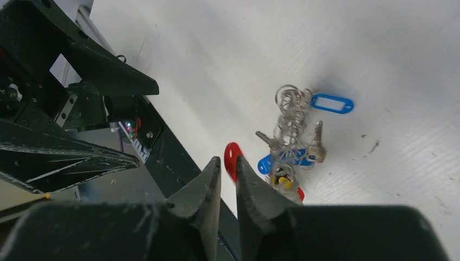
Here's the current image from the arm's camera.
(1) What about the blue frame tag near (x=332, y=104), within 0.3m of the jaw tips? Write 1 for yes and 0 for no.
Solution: 1
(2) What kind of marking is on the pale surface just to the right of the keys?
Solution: A small dark smudge or scuff
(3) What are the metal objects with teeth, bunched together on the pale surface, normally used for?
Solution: Keys are normally used for opening and closing locks.
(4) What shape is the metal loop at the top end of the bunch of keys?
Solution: A round ring
